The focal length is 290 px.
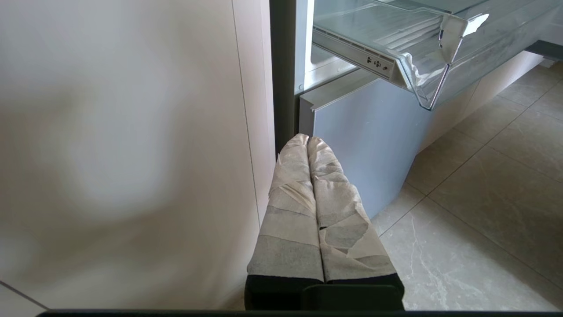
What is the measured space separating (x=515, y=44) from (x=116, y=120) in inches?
30.16

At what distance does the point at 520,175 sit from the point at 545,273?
1.768 ft

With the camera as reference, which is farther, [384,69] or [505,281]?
[505,281]

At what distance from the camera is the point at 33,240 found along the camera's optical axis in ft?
1.385

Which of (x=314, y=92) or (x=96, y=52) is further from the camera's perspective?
(x=314, y=92)

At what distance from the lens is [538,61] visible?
2138 mm

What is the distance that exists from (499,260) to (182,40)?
138.7 centimetres

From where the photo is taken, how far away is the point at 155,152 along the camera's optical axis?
18.42 inches

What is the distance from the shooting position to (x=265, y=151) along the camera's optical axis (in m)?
0.659

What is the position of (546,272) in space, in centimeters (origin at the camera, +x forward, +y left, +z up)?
(112.1, -103.6, -43.6)

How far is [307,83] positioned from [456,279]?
1017 millimetres

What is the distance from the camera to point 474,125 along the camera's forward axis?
1.719 metres

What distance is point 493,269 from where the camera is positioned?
1130mm

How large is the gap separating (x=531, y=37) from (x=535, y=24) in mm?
28

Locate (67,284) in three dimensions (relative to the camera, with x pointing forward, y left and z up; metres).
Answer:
(0.509, 0.380, -0.220)

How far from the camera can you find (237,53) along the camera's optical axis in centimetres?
46.1

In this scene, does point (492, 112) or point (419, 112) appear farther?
point (492, 112)

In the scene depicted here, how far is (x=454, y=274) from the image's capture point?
1117 mm

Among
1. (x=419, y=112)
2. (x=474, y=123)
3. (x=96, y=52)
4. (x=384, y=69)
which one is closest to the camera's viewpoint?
(x=96, y=52)

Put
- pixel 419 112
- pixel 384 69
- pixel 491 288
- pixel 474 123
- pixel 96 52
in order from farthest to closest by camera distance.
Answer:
pixel 474 123 → pixel 491 288 → pixel 419 112 → pixel 384 69 → pixel 96 52

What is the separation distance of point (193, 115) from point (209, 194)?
0.203 metres

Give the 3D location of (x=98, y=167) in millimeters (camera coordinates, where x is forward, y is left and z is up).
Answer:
(420, 268, -9)

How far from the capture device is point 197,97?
0.459 meters
